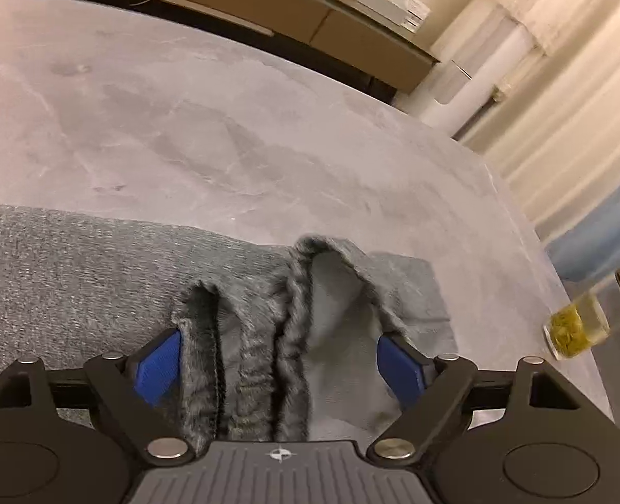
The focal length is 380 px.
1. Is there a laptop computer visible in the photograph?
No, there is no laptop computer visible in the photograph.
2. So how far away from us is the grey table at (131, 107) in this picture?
0.25 metres.
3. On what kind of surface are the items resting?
A pale, marbled tabletop.
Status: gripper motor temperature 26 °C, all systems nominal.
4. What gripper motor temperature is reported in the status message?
The reported gripper motor temperature is 26 °C.
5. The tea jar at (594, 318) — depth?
0.38 metres.
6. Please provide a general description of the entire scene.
A piece of grey fabric lies partly bunched up on a pale, marbled tabletop, with a dark gripper with blue pads positioned over it in the foreground. A small transparent container with yellowish contents stands near the right edge of the table. Light-coloured curtains and a brown piece of furniture are visible in the background.
